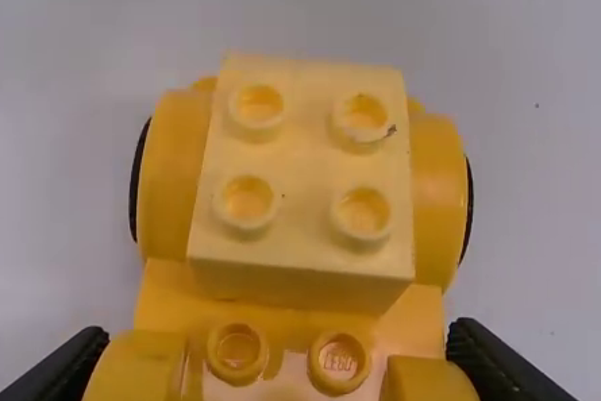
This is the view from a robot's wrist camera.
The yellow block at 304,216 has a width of 0.030 m.
